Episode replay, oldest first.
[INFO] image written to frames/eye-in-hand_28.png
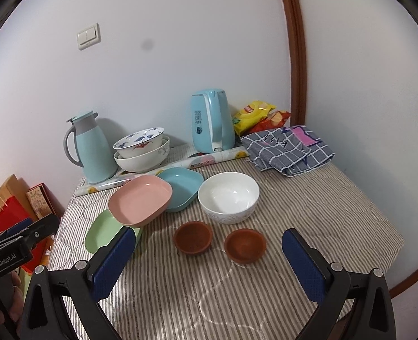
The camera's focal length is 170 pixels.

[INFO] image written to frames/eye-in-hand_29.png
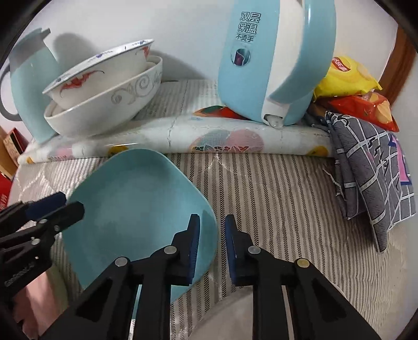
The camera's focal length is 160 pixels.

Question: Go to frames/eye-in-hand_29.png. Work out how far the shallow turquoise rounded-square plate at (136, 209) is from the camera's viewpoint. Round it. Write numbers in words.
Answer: Fourteen centimetres

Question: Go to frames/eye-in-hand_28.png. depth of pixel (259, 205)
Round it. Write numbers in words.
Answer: Thirty-eight centimetres

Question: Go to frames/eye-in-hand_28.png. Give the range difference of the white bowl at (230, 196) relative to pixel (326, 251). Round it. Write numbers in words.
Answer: Thirteen centimetres

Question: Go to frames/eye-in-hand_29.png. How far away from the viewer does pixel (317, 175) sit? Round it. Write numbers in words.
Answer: Eighteen centimetres

